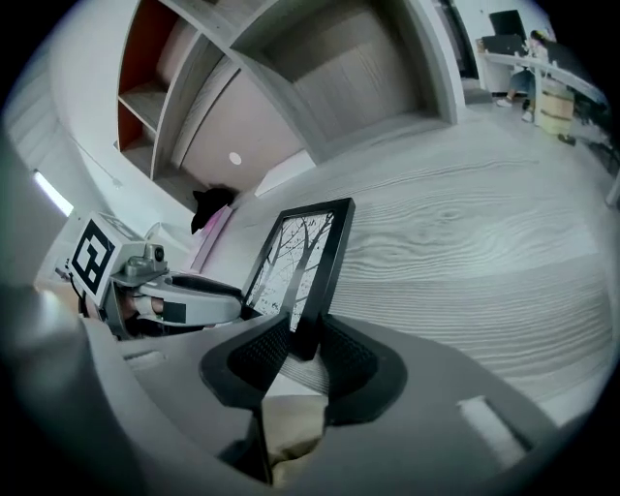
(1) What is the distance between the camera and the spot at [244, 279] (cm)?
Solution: 20.5 centimetres
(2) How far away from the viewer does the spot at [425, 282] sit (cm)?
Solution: 8.3 centimetres
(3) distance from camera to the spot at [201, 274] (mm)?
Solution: 331 millimetres
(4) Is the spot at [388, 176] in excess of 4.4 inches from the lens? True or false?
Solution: true
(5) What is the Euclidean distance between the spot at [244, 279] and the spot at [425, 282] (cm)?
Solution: 21.6 centimetres
